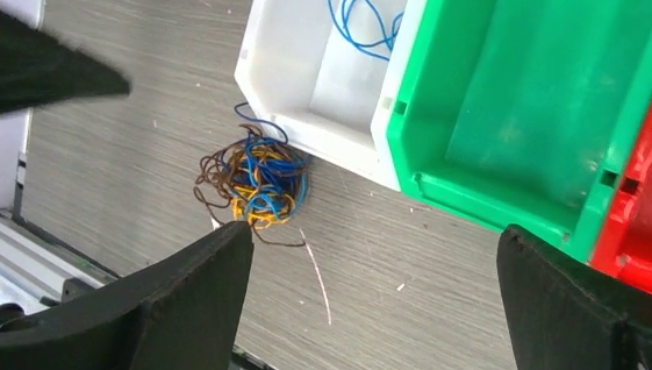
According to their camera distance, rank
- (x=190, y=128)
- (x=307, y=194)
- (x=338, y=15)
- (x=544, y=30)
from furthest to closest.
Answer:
(x=190, y=128) > (x=307, y=194) > (x=338, y=15) > (x=544, y=30)

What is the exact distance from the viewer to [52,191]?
2.030ft

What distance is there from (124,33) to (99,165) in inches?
5.64

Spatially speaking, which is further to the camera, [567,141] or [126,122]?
[126,122]

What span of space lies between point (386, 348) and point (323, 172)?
14.2 cm

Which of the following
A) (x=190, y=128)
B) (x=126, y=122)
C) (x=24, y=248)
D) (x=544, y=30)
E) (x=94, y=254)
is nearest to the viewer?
(x=544, y=30)

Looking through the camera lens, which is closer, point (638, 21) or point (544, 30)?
point (638, 21)

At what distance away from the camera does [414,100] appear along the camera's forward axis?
0.890 ft

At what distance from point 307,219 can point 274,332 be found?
0.11 m

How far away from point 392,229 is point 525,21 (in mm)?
170

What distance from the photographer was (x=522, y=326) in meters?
0.12

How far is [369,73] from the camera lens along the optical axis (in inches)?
14.55

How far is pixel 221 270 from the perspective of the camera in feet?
0.41

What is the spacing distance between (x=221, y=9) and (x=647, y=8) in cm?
33.8

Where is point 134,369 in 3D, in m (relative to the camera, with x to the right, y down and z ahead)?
(-0.030, 0.029, 0.084)

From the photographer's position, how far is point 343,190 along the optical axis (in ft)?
1.28

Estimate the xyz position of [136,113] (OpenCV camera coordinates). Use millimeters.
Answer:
(-188, -72, 525)

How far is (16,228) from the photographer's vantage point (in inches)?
26.45

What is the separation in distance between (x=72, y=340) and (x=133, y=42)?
19.99 inches

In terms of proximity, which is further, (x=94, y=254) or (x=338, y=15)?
(x=94, y=254)

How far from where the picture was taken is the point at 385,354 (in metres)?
0.38

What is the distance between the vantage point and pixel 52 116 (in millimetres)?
610

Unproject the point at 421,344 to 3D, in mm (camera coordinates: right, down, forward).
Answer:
(70, 116, 361)
